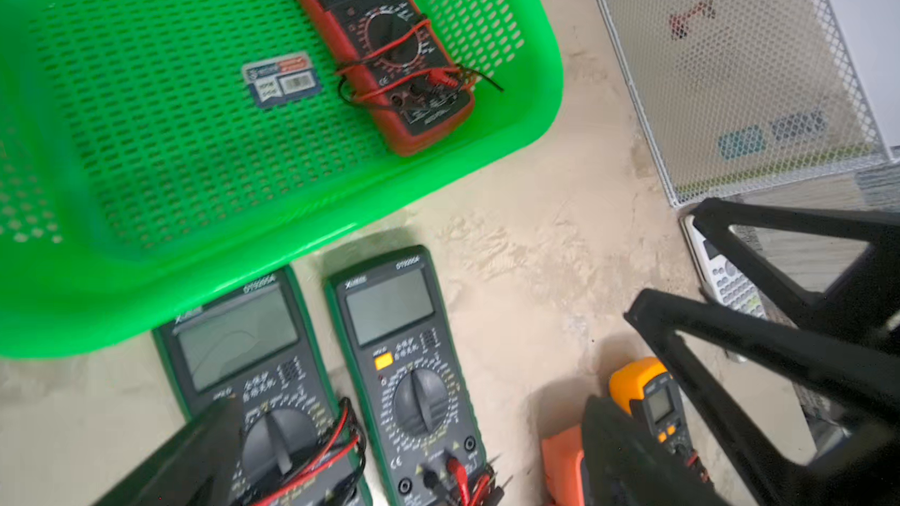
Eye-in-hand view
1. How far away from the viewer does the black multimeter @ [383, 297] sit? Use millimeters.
261 millimeters.
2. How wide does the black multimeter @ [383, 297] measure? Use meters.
0.076 meters.
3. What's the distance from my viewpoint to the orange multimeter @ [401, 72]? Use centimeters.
27.9 centimeters.
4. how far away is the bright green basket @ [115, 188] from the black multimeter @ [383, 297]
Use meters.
0.185 meters.
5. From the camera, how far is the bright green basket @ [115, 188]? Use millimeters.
230 millimeters.
